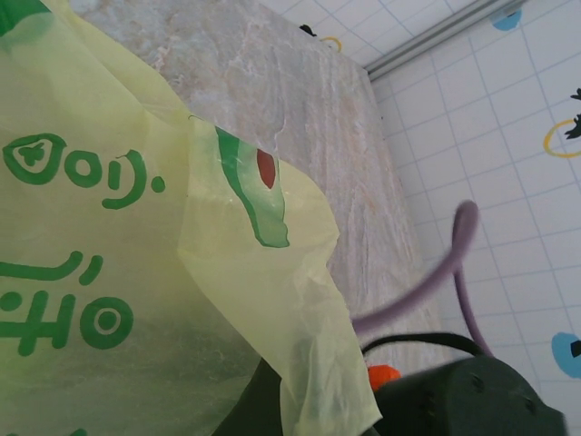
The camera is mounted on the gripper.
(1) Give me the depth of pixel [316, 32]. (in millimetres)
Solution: About 640 millimetres.
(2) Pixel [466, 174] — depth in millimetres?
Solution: About 718 millimetres.
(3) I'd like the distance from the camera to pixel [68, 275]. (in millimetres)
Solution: About 188 millimetres.
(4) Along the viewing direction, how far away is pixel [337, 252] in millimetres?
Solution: About 473 millimetres.
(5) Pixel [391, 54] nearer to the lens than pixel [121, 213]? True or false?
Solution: False.
